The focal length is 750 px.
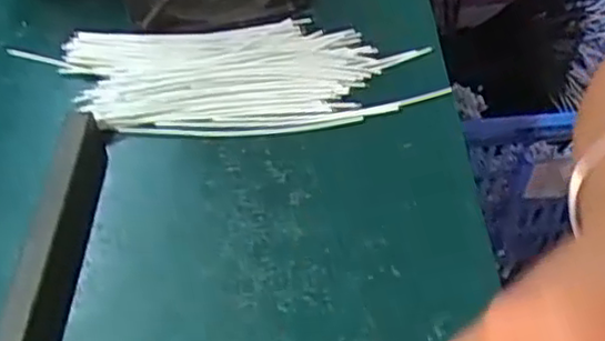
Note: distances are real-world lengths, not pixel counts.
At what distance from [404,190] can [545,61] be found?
1.02 meters

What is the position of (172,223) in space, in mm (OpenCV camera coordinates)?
(-67, 27, 387)

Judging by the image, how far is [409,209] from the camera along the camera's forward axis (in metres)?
0.39

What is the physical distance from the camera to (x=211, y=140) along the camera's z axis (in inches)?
17.13

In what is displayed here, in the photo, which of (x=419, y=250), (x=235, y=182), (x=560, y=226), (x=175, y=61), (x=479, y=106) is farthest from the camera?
(x=479, y=106)

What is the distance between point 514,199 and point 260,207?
655mm

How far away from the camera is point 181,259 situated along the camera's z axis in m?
0.38

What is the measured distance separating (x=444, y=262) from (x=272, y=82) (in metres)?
0.16

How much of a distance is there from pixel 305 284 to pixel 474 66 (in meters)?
1.00

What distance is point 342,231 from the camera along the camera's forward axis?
380 mm

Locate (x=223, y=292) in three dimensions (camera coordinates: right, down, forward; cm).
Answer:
(-3.8, 5.8, 36.1)

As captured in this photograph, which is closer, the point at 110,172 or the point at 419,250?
the point at 419,250

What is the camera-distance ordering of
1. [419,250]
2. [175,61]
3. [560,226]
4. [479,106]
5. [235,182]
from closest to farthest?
[419,250]
[235,182]
[175,61]
[560,226]
[479,106]

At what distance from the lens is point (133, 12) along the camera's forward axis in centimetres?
48.5

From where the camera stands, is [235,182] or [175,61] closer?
[235,182]

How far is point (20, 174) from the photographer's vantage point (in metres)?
0.42

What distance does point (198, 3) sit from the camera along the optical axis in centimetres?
50.1

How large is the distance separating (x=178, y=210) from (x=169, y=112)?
0.07 metres

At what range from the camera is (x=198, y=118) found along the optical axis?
1.453 feet

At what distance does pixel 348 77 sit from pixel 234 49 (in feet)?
0.25

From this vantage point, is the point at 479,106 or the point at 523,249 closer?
the point at 523,249

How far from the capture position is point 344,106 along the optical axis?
44.4 centimetres

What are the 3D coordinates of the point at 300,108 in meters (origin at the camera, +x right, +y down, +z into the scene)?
(-0.001, -0.037, 0.443)
